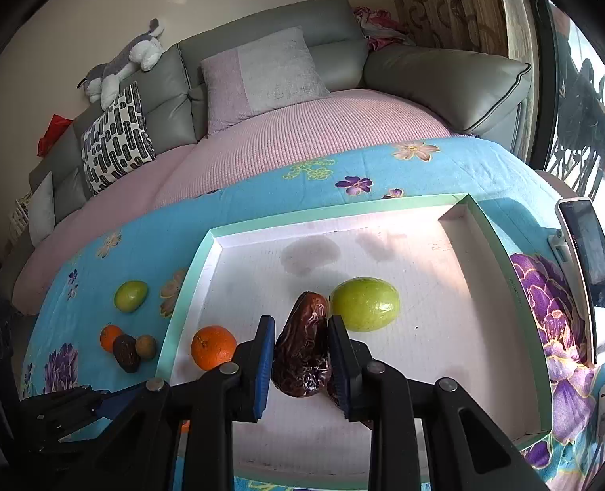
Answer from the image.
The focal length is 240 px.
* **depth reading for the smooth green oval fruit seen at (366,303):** 152 millimetres.
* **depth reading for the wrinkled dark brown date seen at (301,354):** 110 millimetres.
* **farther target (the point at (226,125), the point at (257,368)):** The point at (226,125).
